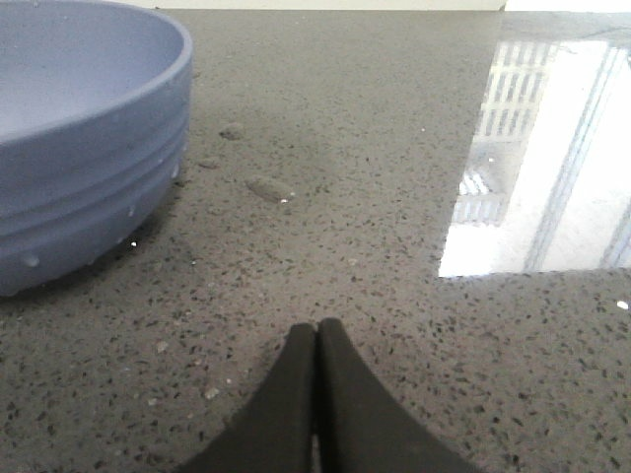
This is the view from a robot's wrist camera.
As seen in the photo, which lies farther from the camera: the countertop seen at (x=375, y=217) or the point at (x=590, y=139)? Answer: point at (x=590, y=139)
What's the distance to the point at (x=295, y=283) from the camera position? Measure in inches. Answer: 7.1
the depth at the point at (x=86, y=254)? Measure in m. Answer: 0.154
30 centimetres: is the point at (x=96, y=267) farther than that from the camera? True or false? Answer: false
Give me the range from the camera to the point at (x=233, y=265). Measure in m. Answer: 0.186
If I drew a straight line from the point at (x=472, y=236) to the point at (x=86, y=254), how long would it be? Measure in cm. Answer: 14.9
